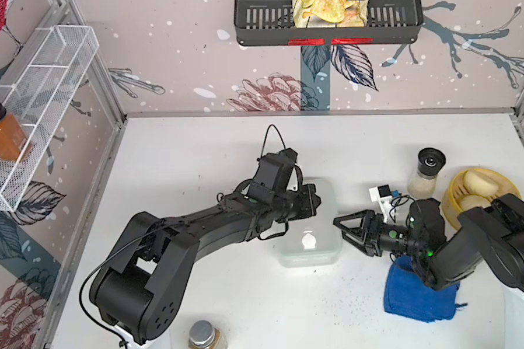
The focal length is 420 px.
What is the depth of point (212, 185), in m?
1.074
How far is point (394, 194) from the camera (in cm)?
92.9
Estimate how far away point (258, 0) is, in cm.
94.2
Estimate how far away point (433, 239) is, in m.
0.805
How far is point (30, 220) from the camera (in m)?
0.888
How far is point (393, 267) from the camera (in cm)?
91.4
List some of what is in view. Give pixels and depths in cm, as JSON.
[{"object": "salt grinder black top", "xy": [431, 161], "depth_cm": 97.7}, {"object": "small jar silver lid", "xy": [202, 334], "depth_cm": 74.0}, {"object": "orange sauce bottle black cap", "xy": [0, 132], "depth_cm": 67.3}]
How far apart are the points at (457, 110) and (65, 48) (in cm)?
105.6
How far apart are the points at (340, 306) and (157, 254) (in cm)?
46.6
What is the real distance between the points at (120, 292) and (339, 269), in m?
0.537
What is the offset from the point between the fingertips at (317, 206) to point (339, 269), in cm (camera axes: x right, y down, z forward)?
4.7, 13.6, -1.6
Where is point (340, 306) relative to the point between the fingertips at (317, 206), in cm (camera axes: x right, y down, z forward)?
4.4, 19.8, -6.8
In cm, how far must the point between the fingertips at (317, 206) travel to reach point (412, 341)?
33.1
